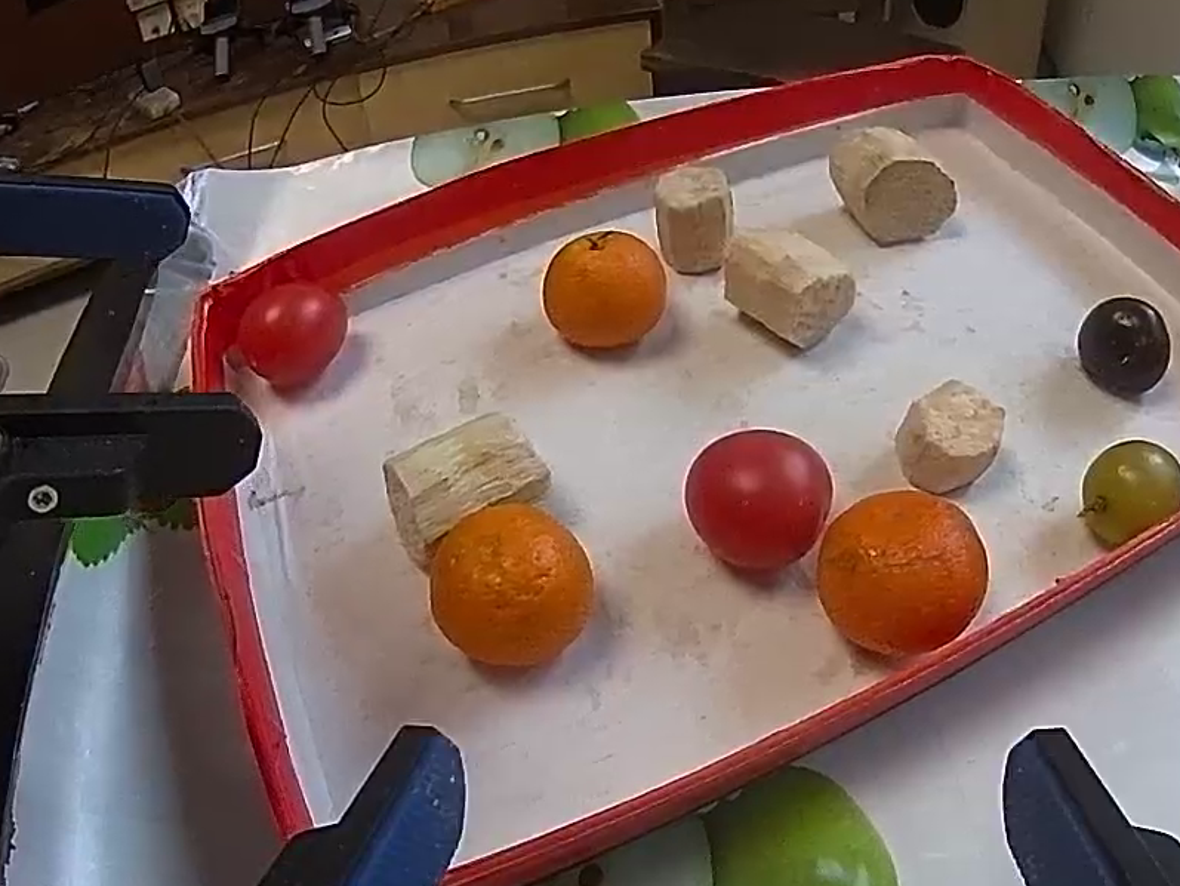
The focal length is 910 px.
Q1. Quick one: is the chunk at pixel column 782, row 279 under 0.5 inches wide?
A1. no

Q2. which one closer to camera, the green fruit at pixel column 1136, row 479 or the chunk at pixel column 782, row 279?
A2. the green fruit

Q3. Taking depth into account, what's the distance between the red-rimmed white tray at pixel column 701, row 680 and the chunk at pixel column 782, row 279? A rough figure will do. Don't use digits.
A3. four inches

